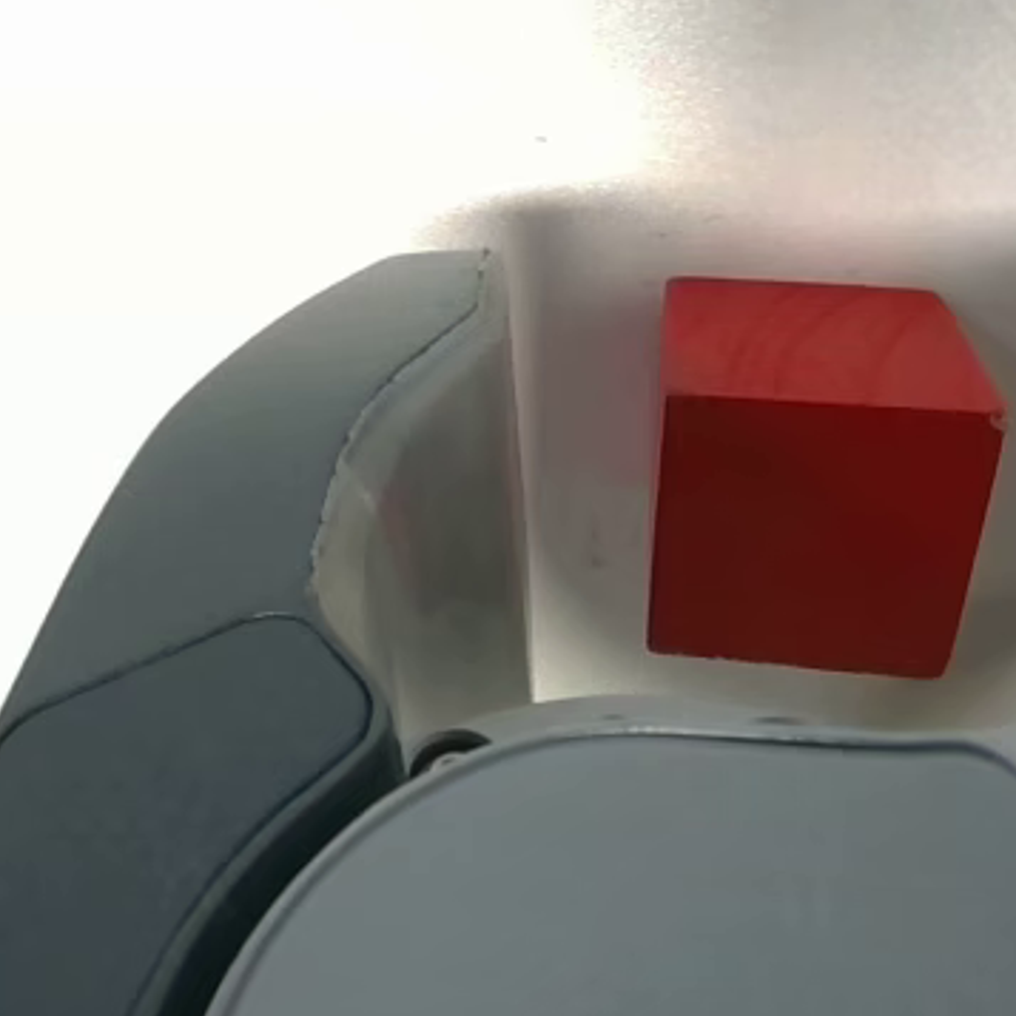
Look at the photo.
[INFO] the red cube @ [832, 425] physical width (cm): 4
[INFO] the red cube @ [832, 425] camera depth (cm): 13
